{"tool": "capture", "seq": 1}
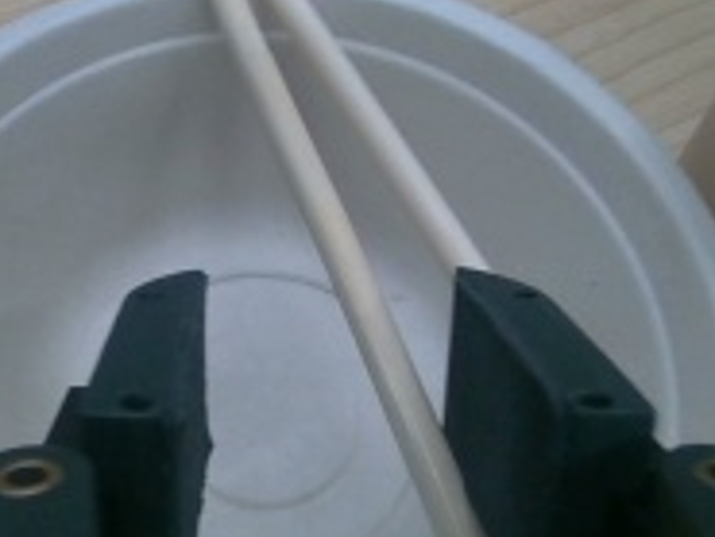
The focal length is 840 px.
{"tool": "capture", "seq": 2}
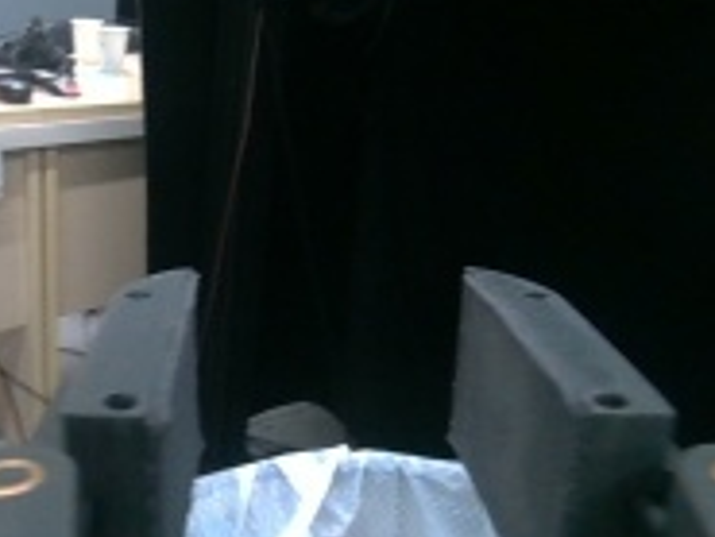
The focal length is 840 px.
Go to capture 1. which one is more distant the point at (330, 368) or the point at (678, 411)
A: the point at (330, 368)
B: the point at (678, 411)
A
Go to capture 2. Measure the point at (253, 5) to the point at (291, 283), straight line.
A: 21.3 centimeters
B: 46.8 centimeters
B
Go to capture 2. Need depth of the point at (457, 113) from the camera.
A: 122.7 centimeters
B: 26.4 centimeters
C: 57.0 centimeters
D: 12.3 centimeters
A
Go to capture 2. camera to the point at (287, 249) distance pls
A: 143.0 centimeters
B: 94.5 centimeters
A
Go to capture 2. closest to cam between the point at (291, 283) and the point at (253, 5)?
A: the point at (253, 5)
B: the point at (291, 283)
A
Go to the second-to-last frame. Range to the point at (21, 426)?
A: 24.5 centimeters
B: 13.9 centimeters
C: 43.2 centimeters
B
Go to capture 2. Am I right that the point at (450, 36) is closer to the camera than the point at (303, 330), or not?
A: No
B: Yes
B
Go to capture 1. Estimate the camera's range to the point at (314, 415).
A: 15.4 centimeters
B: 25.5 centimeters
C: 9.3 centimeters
A
